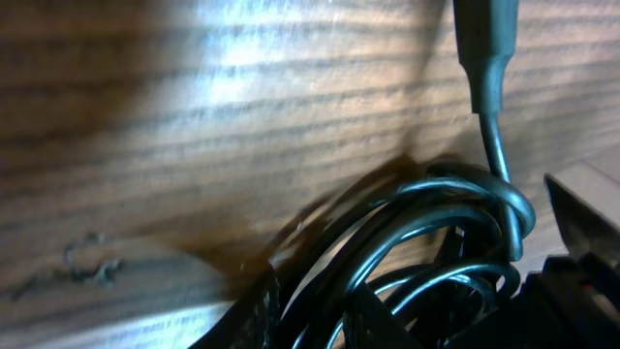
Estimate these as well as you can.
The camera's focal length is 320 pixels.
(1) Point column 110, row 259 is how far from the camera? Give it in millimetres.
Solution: I'd say 68 mm.
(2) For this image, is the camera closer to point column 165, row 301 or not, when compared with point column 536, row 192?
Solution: yes
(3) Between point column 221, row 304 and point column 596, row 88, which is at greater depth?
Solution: It would be point column 596, row 88.
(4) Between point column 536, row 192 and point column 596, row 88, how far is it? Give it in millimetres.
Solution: 54 mm or so.
